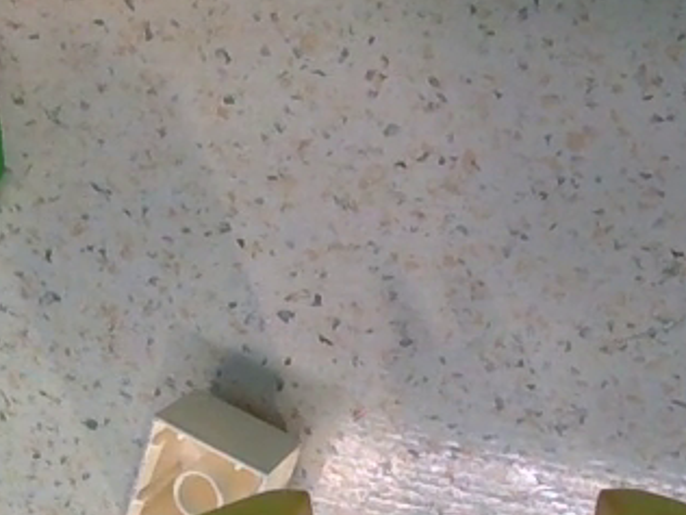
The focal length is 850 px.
Let me check the distance from the spot at x=16, y=227 to the cream lego @ x=209, y=463.
[1] 17 centimeters
[2] 9 centimeters
Answer:
[2]
depth of the cream lego @ x=209, y=463
[1] 11 centimeters
[2] 21 centimeters
Answer:
[2]
Seen from the camera, which is farther off, the spot at x=120, y=120 or the spot at x=513, y=198?
[1] the spot at x=120, y=120
[2] the spot at x=513, y=198
Answer:
[1]
For this image, determine the depth of the spot at x=207, y=174.
[1] 22 centimeters
[2] 14 centimeters
[3] 9 centimeters
[4] 33 centimeters
Answer:
[1]
Distance of the spot at x=120, y=120 relative to the spot at x=513, y=198?
[1] 7 centimeters
[2] 3 centimeters
[3] 10 centimeters
[4] 5 centimeters
Answer:
[3]
Measure how far the spot at x=18, y=224 and the spot at x=489, y=457 are from each other.
[1] 27 centimeters
[2] 14 centimeters
[3] 53 centimeters
Answer:
[2]
Estimate the real-world distance between the spot at x=467, y=444 and the spot at x=207, y=174.
[1] 6 centimeters
[2] 25 centimeters
[3] 9 centimeters
[4] 15 centimeters
Answer:
[3]
Could you estimate how much farther the spot at x=18, y=224 is from the camera than the spot at x=467, y=444?
[1] 2 centimeters
[2] 4 centimeters
Answer:
[2]
